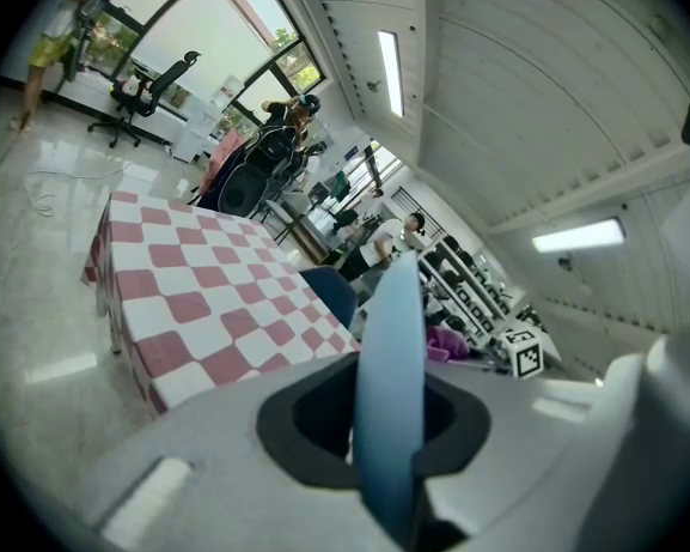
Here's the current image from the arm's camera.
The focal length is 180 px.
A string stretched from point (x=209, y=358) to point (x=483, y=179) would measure 3.33 m.
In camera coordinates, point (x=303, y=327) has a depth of 0.57 m.
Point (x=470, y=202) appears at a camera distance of 2.80 m.
